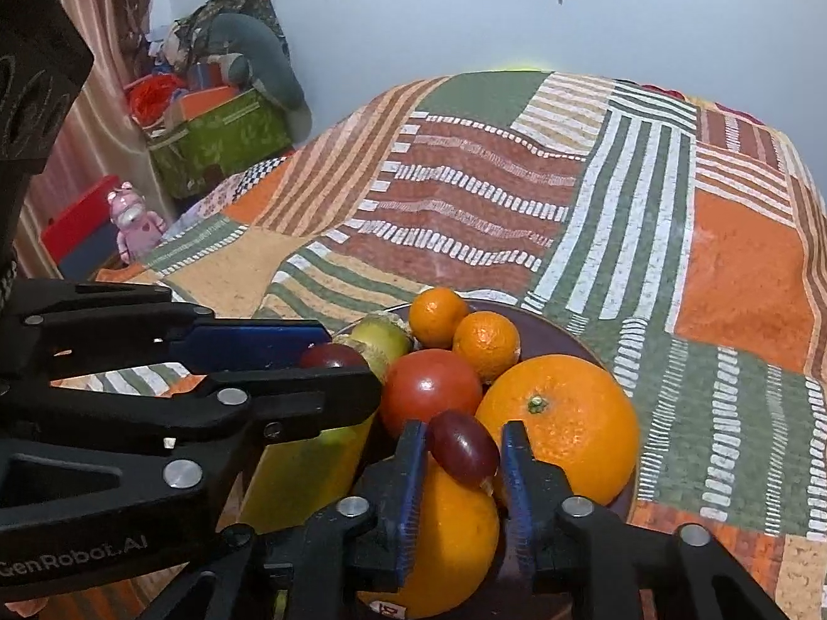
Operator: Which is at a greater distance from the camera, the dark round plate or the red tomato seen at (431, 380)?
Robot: the red tomato
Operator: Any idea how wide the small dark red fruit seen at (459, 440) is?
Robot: 1.8cm
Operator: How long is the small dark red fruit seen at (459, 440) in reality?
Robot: 2.7cm
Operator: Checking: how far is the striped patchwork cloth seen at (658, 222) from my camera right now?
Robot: 27.9cm
